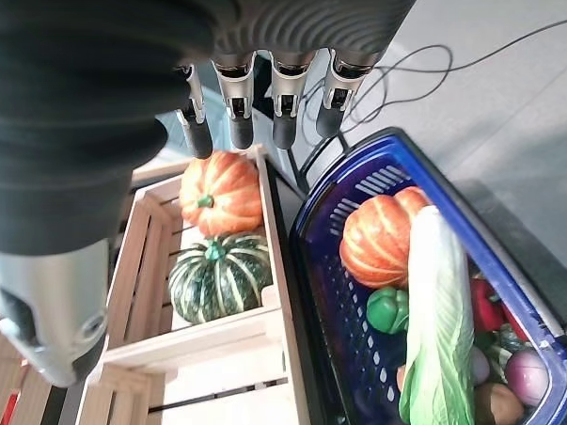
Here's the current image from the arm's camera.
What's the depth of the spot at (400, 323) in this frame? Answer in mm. 532 mm
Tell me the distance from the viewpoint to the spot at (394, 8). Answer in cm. 7.5 cm
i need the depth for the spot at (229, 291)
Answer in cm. 49.8 cm
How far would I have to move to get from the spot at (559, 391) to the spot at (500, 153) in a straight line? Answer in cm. 62.6 cm
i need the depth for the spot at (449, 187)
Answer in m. 0.421 m
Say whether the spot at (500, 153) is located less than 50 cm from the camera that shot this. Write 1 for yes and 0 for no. 0
